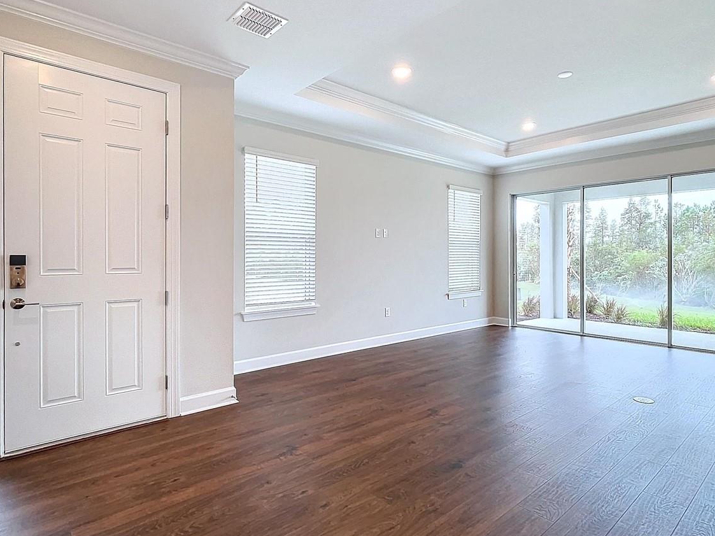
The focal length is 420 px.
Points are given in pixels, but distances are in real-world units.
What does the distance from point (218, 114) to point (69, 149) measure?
3.70 feet

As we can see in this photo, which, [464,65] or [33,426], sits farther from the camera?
[464,65]

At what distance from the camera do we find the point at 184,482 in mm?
2452

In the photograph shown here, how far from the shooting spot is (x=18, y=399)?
2.84 m

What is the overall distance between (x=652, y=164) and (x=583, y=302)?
231 centimetres

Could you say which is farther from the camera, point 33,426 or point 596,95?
point 596,95

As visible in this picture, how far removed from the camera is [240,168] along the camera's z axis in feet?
15.1

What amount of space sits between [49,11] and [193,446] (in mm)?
3021

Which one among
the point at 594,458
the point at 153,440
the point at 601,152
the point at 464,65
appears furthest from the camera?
the point at 601,152

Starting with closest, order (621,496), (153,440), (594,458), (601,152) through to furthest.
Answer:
(621,496) < (594,458) < (153,440) < (601,152)

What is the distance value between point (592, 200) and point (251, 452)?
6.17 meters

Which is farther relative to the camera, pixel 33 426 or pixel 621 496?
pixel 33 426

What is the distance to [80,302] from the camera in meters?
3.04

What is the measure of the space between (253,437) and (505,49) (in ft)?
12.1

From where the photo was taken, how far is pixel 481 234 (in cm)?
745

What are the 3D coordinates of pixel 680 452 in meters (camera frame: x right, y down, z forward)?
(2.09, 1.19, 2.59)

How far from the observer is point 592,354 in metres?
5.27

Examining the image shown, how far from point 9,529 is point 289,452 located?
1365mm

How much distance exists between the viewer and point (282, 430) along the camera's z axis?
3132mm

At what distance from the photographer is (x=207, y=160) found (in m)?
3.56

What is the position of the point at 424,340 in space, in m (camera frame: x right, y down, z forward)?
(1.03, 1.08, 6.26)

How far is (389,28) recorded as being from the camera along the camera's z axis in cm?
293

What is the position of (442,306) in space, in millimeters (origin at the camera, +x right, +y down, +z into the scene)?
(1439, 624, 6832)
